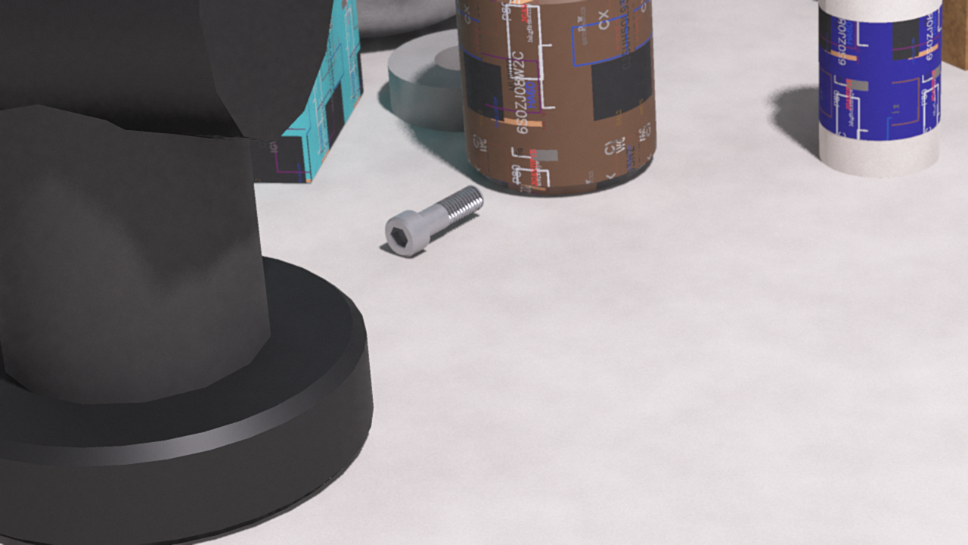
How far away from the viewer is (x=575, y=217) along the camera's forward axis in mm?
936

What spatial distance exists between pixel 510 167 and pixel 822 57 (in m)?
0.125

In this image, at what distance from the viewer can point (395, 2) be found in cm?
108.1

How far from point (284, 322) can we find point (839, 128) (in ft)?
0.860

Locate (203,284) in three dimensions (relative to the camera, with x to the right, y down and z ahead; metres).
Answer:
(-0.083, 0.004, 0.745)

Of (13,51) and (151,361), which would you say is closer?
(13,51)

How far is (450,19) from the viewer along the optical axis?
1141 millimetres

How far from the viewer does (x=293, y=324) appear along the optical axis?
2.596 ft

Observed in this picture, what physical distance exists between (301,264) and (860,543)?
0.273 metres

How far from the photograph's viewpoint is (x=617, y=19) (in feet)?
3.044

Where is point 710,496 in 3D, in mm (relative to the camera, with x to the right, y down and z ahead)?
(67, 67, 748)

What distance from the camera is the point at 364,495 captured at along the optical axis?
762 millimetres

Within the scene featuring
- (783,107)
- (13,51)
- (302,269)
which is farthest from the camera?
(783,107)

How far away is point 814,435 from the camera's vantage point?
777mm

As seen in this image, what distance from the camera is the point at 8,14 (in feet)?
2.249

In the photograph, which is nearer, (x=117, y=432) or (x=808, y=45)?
(x=117, y=432)

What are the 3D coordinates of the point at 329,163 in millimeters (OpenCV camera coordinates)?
(-61, -43, 998)

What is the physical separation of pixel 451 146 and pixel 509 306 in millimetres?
149

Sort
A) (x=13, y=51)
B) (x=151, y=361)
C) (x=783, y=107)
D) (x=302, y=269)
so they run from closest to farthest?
(x=13, y=51) < (x=151, y=361) < (x=302, y=269) < (x=783, y=107)

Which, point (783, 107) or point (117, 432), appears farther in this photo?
point (783, 107)

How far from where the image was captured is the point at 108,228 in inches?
28.58

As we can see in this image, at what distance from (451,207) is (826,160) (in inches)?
5.90

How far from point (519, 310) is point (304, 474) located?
0.141 m
